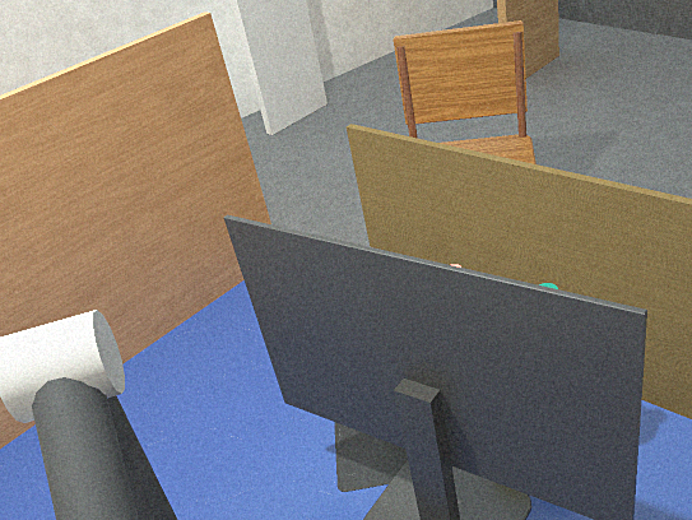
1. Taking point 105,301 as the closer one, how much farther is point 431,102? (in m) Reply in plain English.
How much farther point 431,102 is than point 105,301 from the camera: 1.08 metres.
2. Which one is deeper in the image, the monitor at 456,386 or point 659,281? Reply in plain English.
Checking point 659,281 against the monitor at 456,386, the farther from the camera turns out to be point 659,281.
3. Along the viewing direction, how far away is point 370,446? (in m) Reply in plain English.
The range from the camera to point 370,446 is 1.26 metres.
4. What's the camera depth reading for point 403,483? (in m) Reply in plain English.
The z-distance from the camera to point 403,483 is 1.17 metres.
